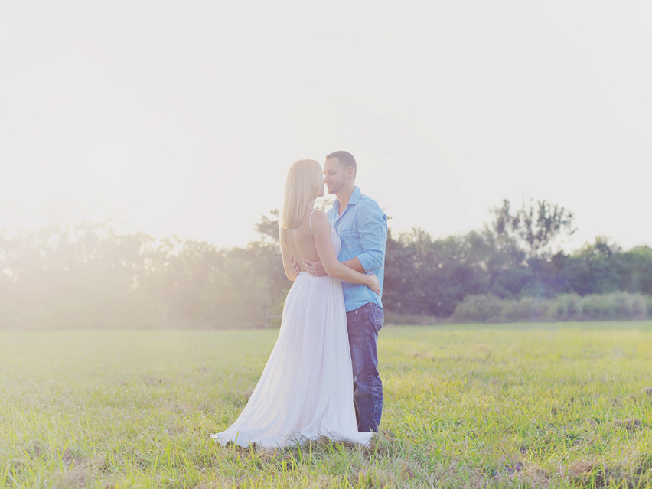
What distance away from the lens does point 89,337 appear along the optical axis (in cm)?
1811

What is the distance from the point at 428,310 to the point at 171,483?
121 feet

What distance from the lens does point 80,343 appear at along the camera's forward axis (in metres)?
15.2

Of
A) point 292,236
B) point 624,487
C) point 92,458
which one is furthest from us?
point 292,236

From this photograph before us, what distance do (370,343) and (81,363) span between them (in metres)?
7.61

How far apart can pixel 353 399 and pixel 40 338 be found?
54.5 ft

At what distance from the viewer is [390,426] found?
438cm

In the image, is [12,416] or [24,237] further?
[24,237]

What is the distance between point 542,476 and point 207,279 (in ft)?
107

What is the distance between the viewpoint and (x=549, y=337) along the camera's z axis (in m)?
16.9

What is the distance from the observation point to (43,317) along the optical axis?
2729cm

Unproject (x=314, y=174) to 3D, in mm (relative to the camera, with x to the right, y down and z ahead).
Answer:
(-82, -519, 3823)

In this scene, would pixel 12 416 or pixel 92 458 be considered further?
pixel 12 416

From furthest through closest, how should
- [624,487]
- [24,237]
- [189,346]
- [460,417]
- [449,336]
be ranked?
[24,237]
[449,336]
[189,346]
[460,417]
[624,487]

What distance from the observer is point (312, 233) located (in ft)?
12.6

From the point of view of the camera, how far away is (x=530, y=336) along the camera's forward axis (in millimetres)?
17333

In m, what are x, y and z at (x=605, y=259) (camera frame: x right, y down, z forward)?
(25.73, 1.41, 46.97)

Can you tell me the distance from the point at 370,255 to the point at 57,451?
8.36 ft

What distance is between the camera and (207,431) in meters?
4.21

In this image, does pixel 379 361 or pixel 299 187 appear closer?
pixel 299 187

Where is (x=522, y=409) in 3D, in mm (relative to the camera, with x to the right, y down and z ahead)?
(1964, 1646, 5113)

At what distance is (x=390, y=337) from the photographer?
1741 centimetres

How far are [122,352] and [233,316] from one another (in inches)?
785
